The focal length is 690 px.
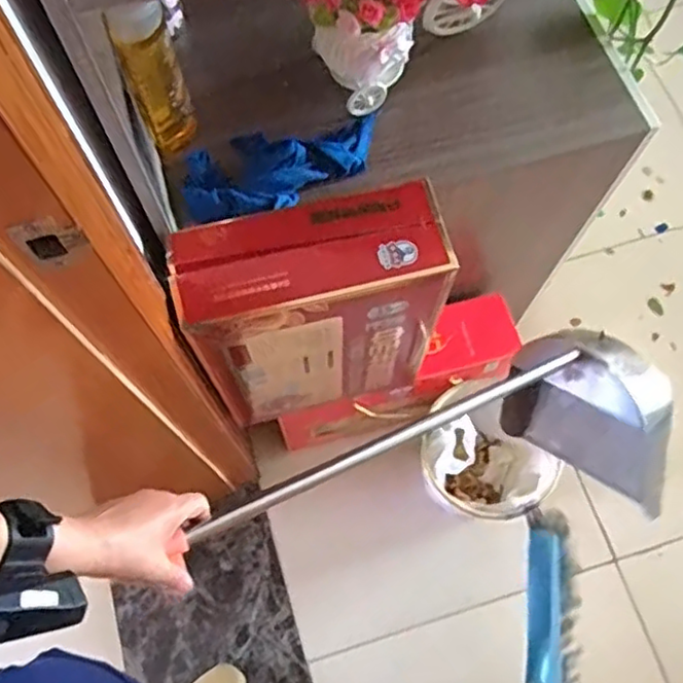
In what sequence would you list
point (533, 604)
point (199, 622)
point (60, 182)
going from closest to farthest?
1. point (60, 182)
2. point (533, 604)
3. point (199, 622)

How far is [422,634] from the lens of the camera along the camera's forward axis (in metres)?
1.28

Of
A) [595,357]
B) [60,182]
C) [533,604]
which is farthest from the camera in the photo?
[533,604]

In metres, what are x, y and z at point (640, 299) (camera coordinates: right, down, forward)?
(0.637, -0.090, 1.482)

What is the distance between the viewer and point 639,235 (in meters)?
1.53

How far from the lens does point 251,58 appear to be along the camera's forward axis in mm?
806

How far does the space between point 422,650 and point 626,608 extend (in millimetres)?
384

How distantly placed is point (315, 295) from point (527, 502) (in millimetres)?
600

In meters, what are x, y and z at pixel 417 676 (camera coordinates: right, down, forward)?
(0.135, 0.600, 1.264)

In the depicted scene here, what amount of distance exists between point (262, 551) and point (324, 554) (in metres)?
0.12

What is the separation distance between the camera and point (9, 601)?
434 mm

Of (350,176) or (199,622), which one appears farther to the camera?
(199,622)

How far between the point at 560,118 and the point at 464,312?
0.37 m

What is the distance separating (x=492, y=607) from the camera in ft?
4.17

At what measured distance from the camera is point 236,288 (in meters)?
0.67

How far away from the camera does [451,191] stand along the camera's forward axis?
2.636 ft

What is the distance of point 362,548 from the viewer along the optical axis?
131.3 cm

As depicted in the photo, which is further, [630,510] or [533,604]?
[630,510]

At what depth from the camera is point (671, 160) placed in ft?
5.26

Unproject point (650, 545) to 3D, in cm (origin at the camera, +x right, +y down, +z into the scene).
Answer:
(57.9, 38.1, 132.2)

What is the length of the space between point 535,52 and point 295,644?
1.05 m

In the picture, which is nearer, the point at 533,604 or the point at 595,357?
the point at 595,357

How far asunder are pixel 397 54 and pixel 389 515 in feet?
2.80
